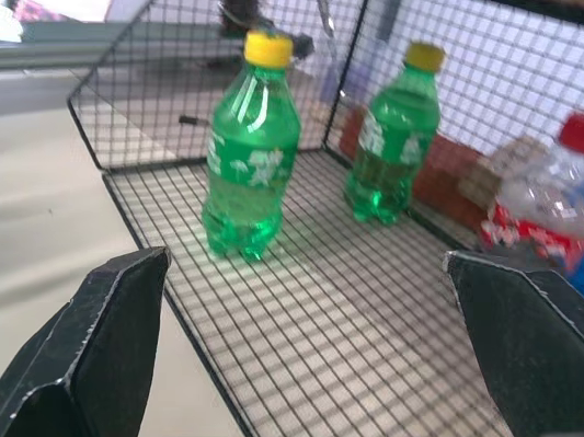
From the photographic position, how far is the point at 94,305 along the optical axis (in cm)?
6.6

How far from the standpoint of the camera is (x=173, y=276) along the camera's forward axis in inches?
11.80

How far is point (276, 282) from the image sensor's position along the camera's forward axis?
1.035 feet

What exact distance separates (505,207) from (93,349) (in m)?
0.28

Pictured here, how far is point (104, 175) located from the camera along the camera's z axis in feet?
1.24

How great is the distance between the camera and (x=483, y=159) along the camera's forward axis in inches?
15.91

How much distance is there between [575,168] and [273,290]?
20.5 cm

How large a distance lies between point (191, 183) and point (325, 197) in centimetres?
13.0

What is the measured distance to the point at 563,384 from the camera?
6.7 cm

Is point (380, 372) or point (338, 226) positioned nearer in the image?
point (380, 372)

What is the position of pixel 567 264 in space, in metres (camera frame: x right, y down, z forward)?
(0.173, 0.029, 0.277)

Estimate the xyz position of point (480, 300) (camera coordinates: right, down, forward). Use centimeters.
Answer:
(3.9, 1.7, 9.0)

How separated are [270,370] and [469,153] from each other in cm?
28.4

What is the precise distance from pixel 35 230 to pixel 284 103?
8.05 inches

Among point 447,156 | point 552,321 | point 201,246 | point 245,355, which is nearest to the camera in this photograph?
point 552,321

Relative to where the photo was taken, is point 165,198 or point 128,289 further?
point 165,198

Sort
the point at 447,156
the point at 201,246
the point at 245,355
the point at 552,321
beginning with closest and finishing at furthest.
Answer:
the point at 552,321, the point at 245,355, the point at 201,246, the point at 447,156

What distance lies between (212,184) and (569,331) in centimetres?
25.9

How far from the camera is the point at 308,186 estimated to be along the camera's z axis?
437 millimetres

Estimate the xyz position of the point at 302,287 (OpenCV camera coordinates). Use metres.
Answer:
(0.008, 0.050, 0.315)

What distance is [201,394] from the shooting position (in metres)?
0.23

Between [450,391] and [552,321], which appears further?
[450,391]

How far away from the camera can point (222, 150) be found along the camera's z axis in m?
0.28
